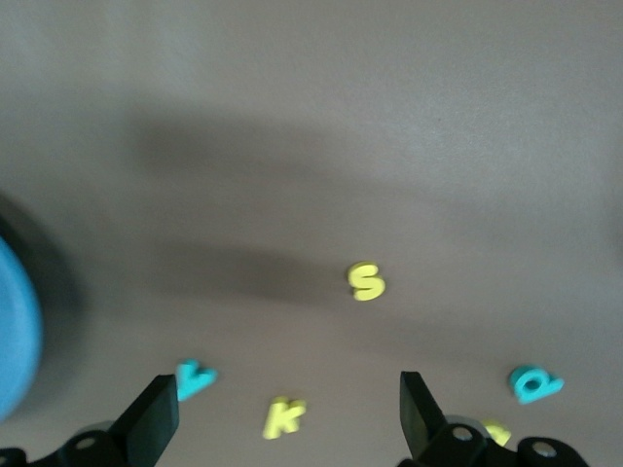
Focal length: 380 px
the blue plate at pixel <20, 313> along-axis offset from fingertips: 89 mm
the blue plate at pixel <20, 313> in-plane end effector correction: 188 mm to the left, then 3 mm up
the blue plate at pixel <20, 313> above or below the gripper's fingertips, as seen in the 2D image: above
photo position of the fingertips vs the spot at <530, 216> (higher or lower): lower
